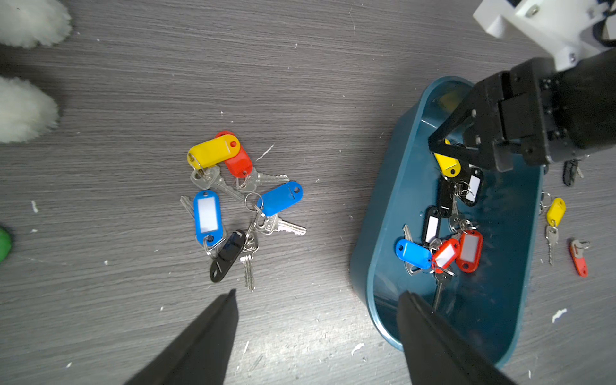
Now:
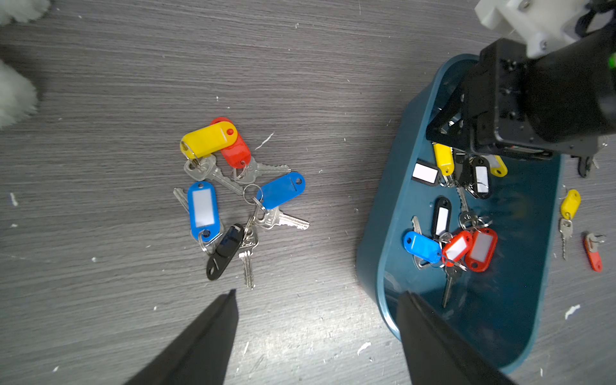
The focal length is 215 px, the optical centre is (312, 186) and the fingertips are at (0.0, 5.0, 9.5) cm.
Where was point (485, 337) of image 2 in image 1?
[474, 342]
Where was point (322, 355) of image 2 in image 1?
[318, 355]
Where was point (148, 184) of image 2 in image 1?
[157, 192]
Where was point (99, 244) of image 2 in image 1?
[111, 248]
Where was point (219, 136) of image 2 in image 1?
[223, 148]
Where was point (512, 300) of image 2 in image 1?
[498, 304]
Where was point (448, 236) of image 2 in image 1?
[437, 243]
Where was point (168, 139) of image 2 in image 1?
[176, 151]
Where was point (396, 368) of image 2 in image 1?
[388, 368]
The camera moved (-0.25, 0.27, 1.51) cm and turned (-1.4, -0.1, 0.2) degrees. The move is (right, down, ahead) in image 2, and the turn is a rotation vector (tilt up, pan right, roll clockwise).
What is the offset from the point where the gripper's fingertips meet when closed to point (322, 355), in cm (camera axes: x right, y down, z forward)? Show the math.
In image 1: (318, 355)
Lens distortion: small
Corrected for the turn = (318, 355) rotated by (1.4, 0.1, -0.2) degrees = (319, 347)
Parallax in y = 347 - 355 = -8 px, too small to triangulate
Estimated depth ≈ 20.3 cm
Right of the camera ≈ 0.9 cm
Down from the camera ≈ 15.0 cm
From the fingertips = (right, down, depth) - fingertips = (0.9, 15.0, 20.3) - (0.0, 5.0, 9.5) = (0.9, 10.0, 10.8) cm
If I closed now, would that point be between the fingertips? no
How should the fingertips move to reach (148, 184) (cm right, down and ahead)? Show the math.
In image 1: (157, 192)
Lens distortion: small
Corrected for the turn = (157, 192) rotated by (1.4, 0.1, -0.2) degrees = (158, 187)
Parallax in x = 158 - 148 = 10 px
Pixels from centre = 158 - 312 = -154 px
Depth = (focal length × move right - pixels from centre × move ahead) / parallax = (215 × (-0.25) - (-154) × 1.51) / 10 = (-53.75 - (-232.54)) / 10 = 178.79 / 10 = 17.9 cm
Right of the camera = (x - centre x) × depth / focal length = (148 - 312) × 17.9 / 215 = -13.7 cm
Down from the camera = (y - centre y) × depth / focal length = (184 - 186) × 17.9 / 215 = -0.2 cm
From the fingertips = (right, down, depth) - fingertips = (-13.7, -0.2, 17.9) - (0.0, 5.0, 9.5) = (-13.7, -5.2, 8.4) cm
If I closed now, would that point be between the fingertips? no
